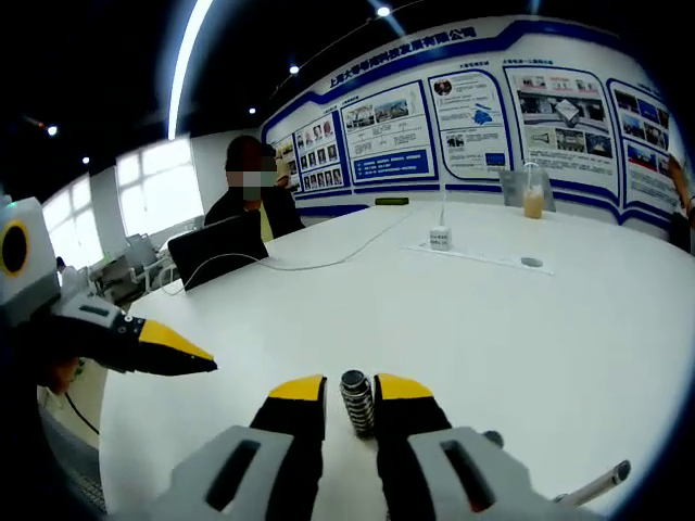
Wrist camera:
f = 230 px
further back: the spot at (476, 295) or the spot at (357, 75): The spot at (357, 75)
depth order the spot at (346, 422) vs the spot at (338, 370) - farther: The spot at (338, 370)
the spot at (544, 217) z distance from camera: 543 mm
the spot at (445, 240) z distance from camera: 375 mm
